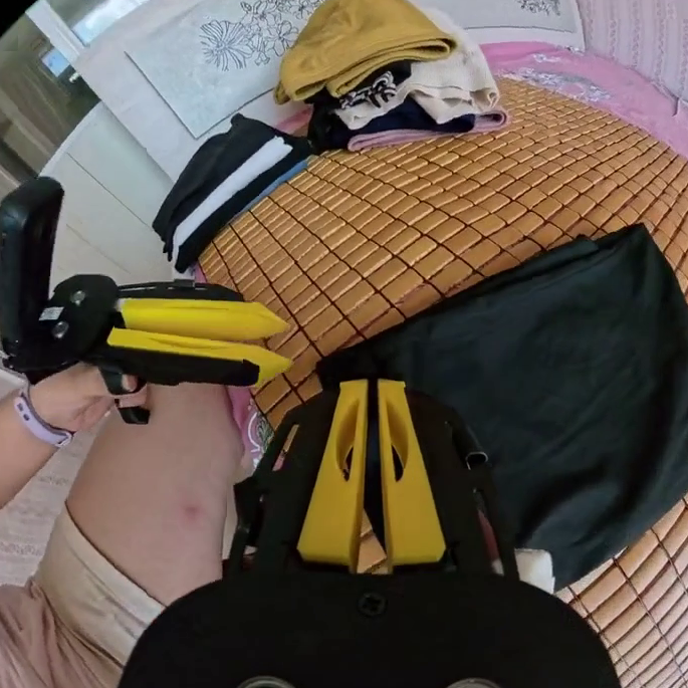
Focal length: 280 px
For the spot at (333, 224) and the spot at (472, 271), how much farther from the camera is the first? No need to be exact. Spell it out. four inches
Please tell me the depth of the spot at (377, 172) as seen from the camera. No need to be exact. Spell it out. thirteen inches
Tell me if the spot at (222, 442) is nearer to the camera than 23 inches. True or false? true
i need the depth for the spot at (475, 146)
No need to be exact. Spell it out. twelve inches
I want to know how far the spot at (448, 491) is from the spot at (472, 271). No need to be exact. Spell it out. eight inches
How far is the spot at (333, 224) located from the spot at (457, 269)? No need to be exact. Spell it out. six inches
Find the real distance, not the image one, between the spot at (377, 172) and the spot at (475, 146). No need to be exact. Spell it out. five inches
